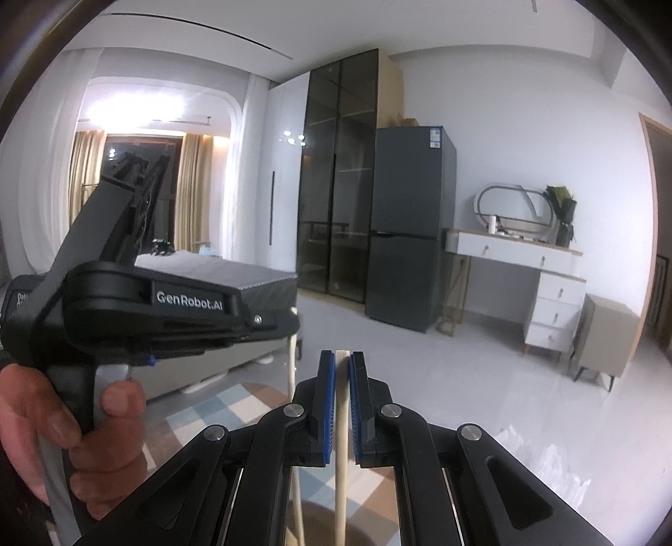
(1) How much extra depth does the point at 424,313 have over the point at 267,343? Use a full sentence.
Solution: How much farther the point at 424,313 is than the point at 267,343 from the camera: 0.59 m.
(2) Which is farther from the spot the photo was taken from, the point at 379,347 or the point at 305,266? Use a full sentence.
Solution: Between the point at 379,347 and the point at 305,266, the object deeper in the scene is the point at 305,266.
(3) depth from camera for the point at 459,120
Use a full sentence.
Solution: The camera depth at the point at 459,120 is 1.63 m.
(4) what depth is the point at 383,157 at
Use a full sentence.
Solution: In camera coordinates, the point at 383,157 has a depth of 1.58 m.
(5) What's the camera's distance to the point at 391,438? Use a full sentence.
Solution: The estimated depth of the point at 391,438 from the camera is 0.07 m.
